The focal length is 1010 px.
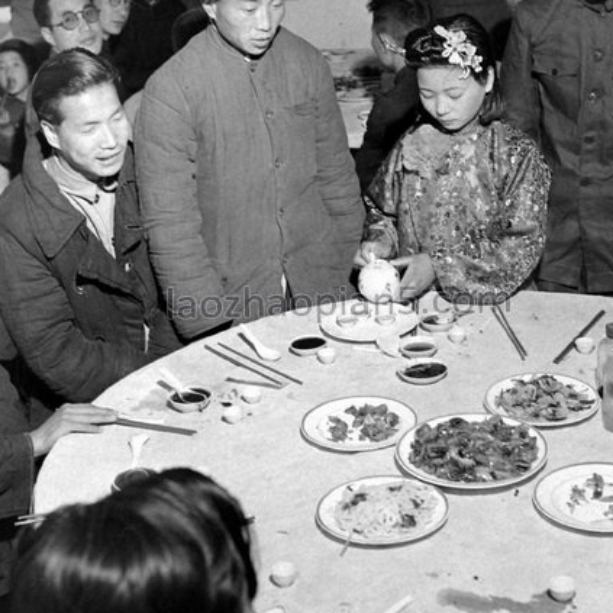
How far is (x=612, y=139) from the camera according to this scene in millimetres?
3079

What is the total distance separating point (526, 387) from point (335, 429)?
439 millimetres

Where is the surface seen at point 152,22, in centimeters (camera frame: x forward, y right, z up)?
(542, -82, 152)

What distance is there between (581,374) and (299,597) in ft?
3.27

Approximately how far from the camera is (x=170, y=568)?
119 centimetres

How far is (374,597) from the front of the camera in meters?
1.64

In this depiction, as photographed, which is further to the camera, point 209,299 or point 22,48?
point 22,48

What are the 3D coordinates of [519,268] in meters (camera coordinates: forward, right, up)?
(2.81, 0.60, 0.11)

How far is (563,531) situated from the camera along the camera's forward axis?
5.79 ft

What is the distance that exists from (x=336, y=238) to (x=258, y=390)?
3.39ft

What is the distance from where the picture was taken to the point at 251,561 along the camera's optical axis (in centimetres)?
137

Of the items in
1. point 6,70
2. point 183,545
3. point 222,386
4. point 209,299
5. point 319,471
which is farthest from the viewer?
point 6,70

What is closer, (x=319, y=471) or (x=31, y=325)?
(x=319, y=471)

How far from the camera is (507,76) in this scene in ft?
10.5

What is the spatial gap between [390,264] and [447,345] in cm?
33

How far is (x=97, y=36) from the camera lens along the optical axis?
4.47m

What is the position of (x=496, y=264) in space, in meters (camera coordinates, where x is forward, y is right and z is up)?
(2.80, 0.53, 0.12)

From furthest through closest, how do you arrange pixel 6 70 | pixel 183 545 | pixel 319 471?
pixel 6 70 > pixel 319 471 > pixel 183 545

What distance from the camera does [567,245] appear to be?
3.25 m

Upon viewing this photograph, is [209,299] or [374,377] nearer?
[374,377]

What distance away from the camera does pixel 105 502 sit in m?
1.23

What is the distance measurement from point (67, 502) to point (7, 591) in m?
0.59

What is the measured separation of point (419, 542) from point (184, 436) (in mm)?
644
